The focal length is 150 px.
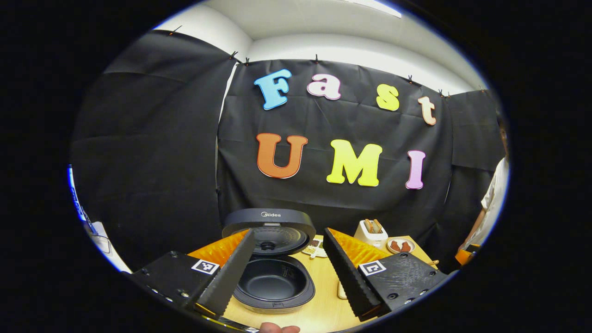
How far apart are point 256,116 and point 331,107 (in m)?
0.489

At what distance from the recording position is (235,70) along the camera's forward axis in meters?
0.860

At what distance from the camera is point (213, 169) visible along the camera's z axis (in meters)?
0.882

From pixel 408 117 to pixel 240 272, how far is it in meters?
1.117

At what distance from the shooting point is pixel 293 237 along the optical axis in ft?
1.094

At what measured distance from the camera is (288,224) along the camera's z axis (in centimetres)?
25.7

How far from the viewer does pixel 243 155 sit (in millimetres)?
909

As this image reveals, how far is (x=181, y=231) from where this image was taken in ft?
2.101

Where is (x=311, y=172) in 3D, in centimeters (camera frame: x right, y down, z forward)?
(9.1, 3.3, 87.1)

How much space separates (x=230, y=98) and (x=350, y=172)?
101.6 centimetres

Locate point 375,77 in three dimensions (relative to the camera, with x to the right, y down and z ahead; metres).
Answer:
(0.564, -0.727, 0.738)

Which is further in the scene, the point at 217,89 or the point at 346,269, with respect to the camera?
the point at 217,89

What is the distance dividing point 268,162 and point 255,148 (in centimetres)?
13.0

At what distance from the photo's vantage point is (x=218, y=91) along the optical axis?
2.558 ft

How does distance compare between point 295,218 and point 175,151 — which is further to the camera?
point 175,151

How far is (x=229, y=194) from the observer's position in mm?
937

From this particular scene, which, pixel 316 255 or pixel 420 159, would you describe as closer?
pixel 316 255

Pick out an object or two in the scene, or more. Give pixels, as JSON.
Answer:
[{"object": "desk", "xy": [319, 310]}, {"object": "rice cooker", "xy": [273, 277]}]
